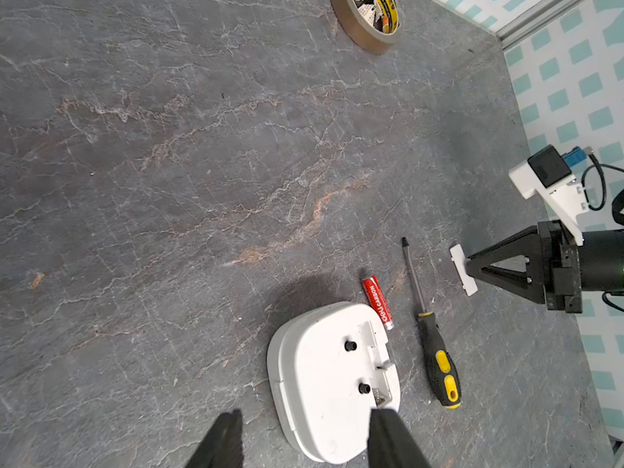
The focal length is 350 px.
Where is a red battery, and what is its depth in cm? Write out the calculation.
Location: (371, 284)
Opposite edges: (367, 279), (390, 330)
Apparent size = √((390 - 367)² + (330 - 279)²) = 56 px
True size ≈ 5.0 cm
Depth = focal length · true size / apparent size = 350 · 5.0 / 56 = 31.2 cm
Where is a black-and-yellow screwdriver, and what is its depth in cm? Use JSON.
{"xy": [440, 369], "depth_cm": 32.9}
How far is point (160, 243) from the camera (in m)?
0.23
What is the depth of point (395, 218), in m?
0.37
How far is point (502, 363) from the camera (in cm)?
42.5
